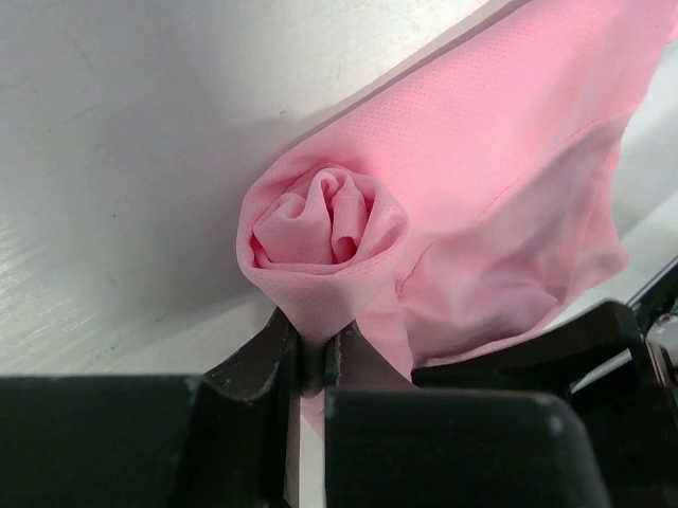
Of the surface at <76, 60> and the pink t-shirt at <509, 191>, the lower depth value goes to the surface at <76, 60>.
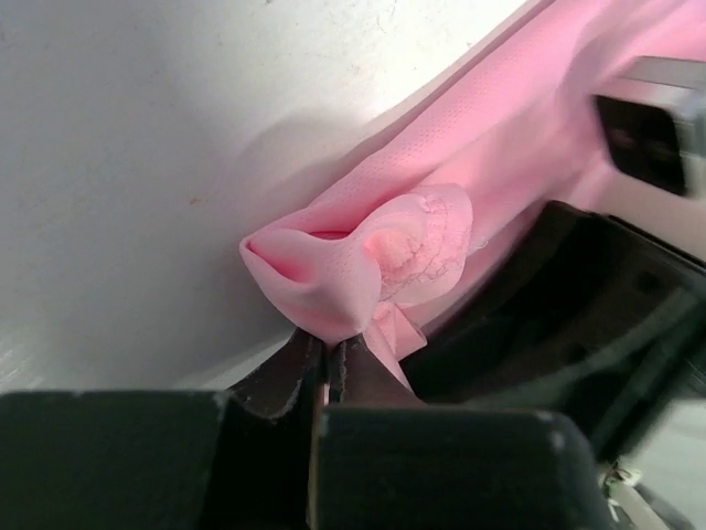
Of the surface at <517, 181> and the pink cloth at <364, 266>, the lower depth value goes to the pink cloth at <364, 266>.
